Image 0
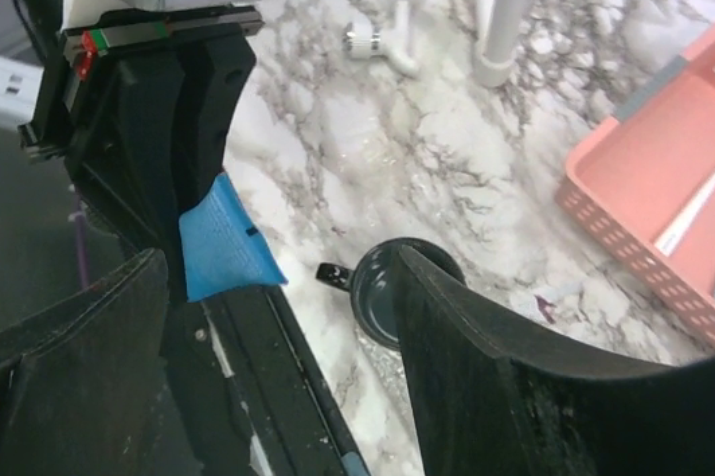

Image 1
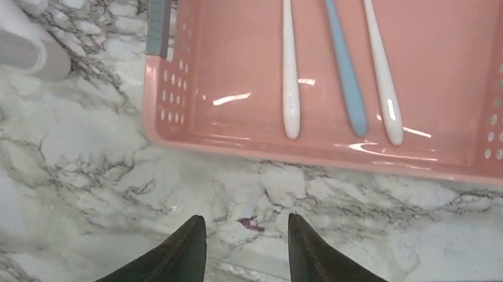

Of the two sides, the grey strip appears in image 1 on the left.
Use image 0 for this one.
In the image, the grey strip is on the right.
